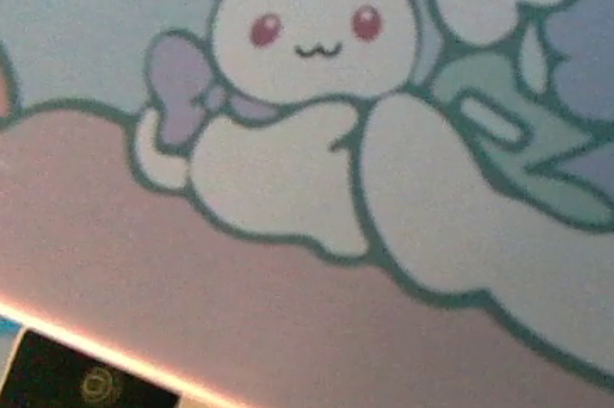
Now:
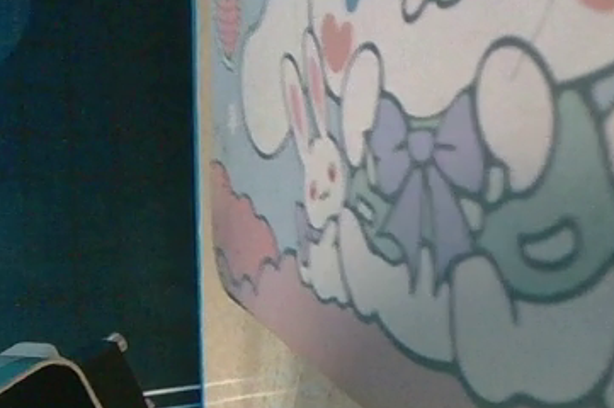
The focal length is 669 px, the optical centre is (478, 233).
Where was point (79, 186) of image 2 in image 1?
hidden
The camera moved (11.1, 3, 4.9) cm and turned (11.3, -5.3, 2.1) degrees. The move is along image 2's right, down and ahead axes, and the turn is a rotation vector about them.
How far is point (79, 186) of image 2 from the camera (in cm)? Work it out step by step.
In image 1: hidden, so can't triangulate
Depth ≈ 59.0 cm
